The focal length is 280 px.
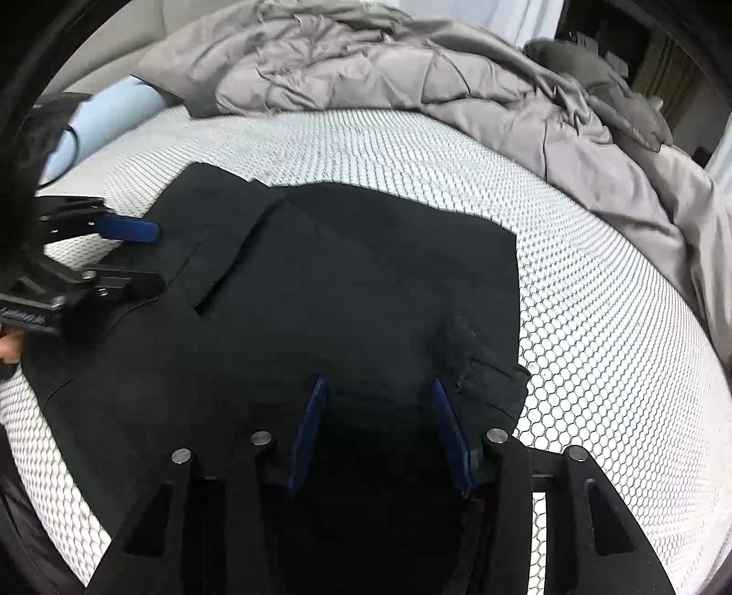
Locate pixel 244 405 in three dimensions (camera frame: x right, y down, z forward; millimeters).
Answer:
(-62, 44, 119)

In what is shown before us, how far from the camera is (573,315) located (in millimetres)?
171

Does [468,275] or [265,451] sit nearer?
[265,451]

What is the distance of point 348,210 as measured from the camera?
0.640 feet

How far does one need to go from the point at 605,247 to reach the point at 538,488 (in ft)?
1.05

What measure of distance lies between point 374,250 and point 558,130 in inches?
14.64

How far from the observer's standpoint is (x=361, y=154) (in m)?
0.28

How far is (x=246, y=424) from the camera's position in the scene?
113mm

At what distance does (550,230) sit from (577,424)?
191 mm

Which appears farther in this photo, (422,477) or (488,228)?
(488,228)

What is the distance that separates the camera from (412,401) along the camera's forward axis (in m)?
0.13

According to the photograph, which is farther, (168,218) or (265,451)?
(168,218)

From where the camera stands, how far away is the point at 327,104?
1.223ft

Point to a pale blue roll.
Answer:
[105,119]

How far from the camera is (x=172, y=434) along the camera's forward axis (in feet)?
0.35

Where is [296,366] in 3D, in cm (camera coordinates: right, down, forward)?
(-4.0, 2.7, 13.6)

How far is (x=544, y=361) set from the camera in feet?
0.48

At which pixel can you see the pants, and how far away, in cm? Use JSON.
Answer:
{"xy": [366, 274], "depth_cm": 17.1}

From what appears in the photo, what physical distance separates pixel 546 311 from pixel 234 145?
374mm
